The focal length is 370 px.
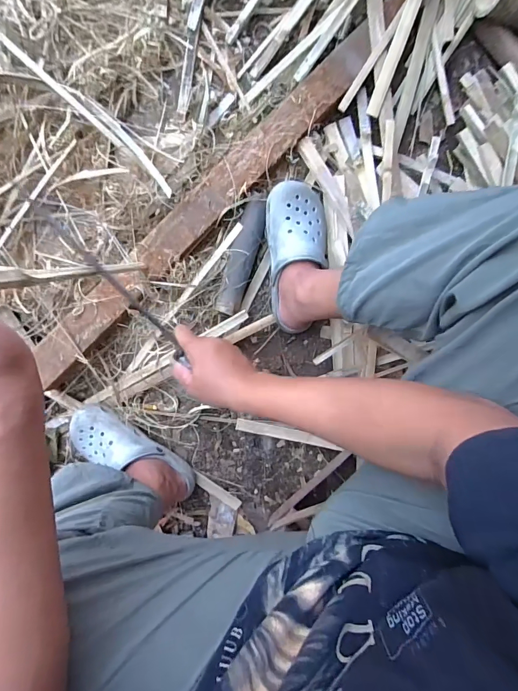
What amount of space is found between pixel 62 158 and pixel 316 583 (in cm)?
71.7

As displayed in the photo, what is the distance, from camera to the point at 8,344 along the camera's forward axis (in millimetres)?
231

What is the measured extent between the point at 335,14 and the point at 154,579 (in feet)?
3.038

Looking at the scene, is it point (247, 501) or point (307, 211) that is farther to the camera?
point (247, 501)

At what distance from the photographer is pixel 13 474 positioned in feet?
0.768

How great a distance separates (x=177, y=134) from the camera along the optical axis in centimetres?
71.3

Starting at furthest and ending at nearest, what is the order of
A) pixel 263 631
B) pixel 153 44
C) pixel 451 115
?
pixel 451 115
pixel 153 44
pixel 263 631

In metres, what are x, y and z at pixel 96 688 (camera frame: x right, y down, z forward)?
(-0.129, 0.272, 0.286)

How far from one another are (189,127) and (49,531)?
2.270 feet

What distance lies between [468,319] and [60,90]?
72.4 cm

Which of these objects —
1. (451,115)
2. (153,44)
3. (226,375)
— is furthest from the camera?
(451,115)

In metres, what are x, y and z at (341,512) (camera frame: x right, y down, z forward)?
(0.096, 0.197, 0.434)

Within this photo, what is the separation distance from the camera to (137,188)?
676 millimetres

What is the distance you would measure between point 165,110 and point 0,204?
0.344 m

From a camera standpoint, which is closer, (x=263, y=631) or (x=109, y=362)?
(x=263, y=631)

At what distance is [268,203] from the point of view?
2.255ft

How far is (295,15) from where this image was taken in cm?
71.3

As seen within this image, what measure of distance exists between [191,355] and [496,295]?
1.081 ft

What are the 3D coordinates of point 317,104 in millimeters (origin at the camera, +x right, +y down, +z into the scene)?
(105, -438, 691)

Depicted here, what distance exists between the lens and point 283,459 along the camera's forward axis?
0.783 metres

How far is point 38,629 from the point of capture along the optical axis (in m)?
0.233

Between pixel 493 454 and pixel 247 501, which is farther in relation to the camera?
pixel 247 501

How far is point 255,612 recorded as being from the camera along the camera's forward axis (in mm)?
294
